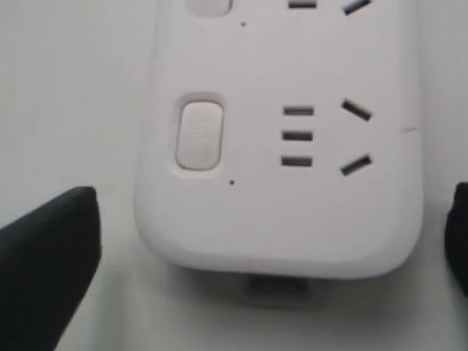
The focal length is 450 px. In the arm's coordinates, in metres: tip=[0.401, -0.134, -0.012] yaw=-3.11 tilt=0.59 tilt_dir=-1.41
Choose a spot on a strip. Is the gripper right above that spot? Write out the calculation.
Strip: pixel (283, 200)
Spot straight below the gripper: (278, 235)
Offset right in the image ≈ 0.002 m
Offset up in the image ≈ 0.009 m
Image right, in the arm's axes = (cos(yaw), sin(yaw)) = (cos(-3.11), sin(-3.11)) = (-1.000, -0.032)
Image up, in the arm's axes = (-sin(yaw), cos(yaw)) = (0.032, -1.000)
Move = offset right · image right + offset up · image up = 0.002 · (-1.000, -0.032) + 0.009 · (0.032, -1.000) = (-0.002, -0.009) m
Goal = tip + move = (0.401, -0.134) + (-0.002, -0.009) = (0.399, -0.143) m
Length of the move = √((-0.002)² + (-0.009)²) = 0.009 m
Lined up (within 0.02 m)? 0.009 < 0.02, so yes
